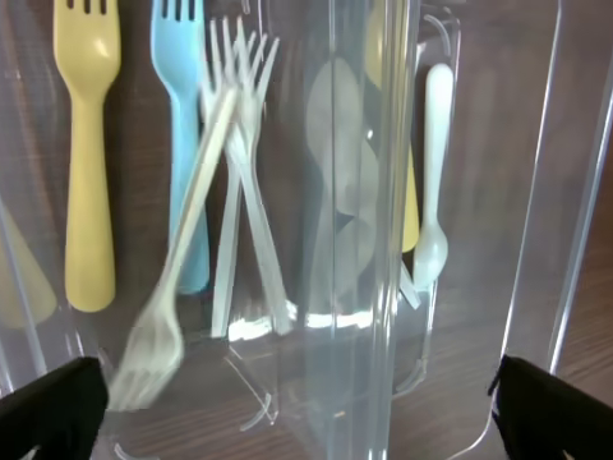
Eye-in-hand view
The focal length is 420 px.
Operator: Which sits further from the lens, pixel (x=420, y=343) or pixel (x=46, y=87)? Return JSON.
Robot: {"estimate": "pixel (x=420, y=343)"}
